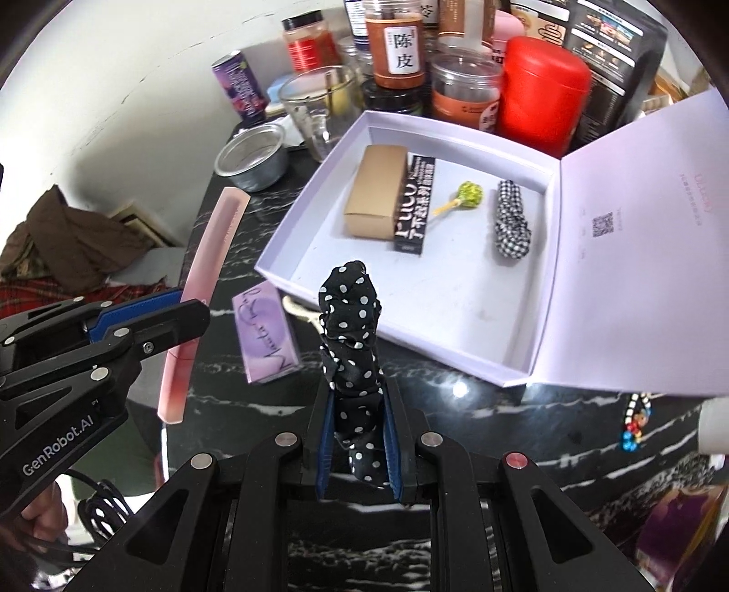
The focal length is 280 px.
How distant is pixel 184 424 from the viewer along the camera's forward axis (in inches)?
9.72

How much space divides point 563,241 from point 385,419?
18.8 cm

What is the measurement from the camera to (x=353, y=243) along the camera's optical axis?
0.27 metres

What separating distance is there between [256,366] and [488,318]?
0.21m

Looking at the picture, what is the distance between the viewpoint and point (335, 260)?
0.27 m

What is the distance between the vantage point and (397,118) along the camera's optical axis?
0.841 ft

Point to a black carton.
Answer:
(415, 205)

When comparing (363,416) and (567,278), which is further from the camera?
(567,278)

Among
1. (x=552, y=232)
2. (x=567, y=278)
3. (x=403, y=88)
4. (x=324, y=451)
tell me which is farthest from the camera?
(x=403, y=88)

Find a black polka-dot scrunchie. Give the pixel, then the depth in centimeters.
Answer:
[353,328], 10.2 centimeters

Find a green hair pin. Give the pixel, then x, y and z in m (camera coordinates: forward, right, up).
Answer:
[469, 194], at (0.240, 0.107, 0.113)

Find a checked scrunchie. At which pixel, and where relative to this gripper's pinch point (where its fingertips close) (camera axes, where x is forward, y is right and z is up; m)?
(513,221), offset (0.093, 0.141, 0.119)

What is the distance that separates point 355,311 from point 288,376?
0.17 meters

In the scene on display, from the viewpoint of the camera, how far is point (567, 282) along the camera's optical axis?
0.15m

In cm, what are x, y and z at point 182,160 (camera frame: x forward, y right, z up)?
(49.7, -41.5, 35.4)

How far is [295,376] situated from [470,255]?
0.20m

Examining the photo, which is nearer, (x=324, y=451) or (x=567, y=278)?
(x=324, y=451)

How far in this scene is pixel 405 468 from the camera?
0.221 ft

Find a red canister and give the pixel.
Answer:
(540, 87)

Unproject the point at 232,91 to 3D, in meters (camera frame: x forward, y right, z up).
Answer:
(0.323, -0.209, 0.363)

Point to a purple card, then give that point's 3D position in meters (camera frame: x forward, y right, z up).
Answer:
(264, 335), at (0.242, -0.084, -0.022)

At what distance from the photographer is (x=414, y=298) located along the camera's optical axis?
0.24m

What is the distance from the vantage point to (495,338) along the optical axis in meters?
0.22
